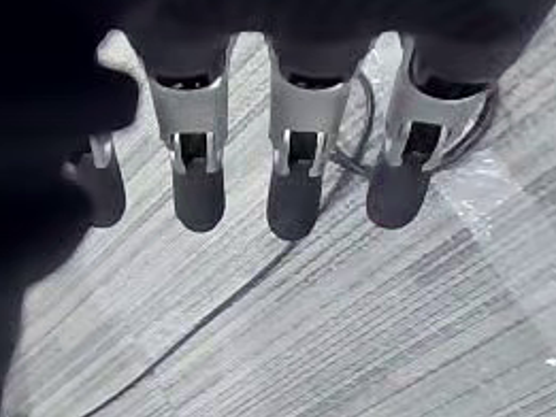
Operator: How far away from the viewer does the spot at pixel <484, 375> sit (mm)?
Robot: 594 mm
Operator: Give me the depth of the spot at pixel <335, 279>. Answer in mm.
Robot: 661 mm
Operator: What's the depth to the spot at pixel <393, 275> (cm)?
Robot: 63.8 cm
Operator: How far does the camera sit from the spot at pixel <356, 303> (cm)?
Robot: 65.0 cm
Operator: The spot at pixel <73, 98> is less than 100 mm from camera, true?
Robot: yep
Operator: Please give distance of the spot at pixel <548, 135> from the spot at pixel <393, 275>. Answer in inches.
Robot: 6.8 in
